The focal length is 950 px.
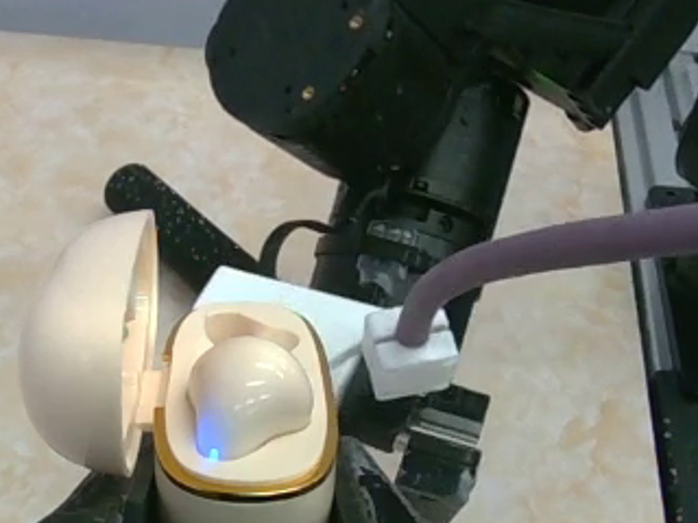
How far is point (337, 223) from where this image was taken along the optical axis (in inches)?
12.61

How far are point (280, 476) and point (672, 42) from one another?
0.26 m

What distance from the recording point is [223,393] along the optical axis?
0.11 m

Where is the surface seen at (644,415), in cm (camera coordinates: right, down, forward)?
(16.4, 8.8, 54.7)

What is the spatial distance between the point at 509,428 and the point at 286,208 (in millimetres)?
232

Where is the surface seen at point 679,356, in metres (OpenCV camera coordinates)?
(0.191, 0.057, 0.574)

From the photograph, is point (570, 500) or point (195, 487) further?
point (570, 500)

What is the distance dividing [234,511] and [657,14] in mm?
250

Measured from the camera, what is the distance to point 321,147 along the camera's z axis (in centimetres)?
27.4

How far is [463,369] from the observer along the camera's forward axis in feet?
1.85

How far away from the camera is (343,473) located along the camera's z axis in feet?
0.40

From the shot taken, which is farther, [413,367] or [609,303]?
[609,303]

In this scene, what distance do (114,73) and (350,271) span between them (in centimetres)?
55.3

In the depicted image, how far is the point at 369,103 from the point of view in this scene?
0.885 feet

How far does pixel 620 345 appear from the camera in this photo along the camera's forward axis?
1.935ft

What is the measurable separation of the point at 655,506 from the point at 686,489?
0.80 inches

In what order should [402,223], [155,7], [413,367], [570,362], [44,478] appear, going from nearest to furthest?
[413,367], [402,223], [44,478], [570,362], [155,7]

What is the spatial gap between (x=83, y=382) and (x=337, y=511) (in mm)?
35

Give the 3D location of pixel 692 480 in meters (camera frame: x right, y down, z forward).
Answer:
(0.179, 0.117, 0.512)

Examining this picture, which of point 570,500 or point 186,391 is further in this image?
point 570,500

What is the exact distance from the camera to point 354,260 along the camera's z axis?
309mm

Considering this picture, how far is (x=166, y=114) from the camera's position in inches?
29.69

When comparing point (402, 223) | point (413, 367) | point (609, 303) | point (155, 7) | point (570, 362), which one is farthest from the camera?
point (155, 7)
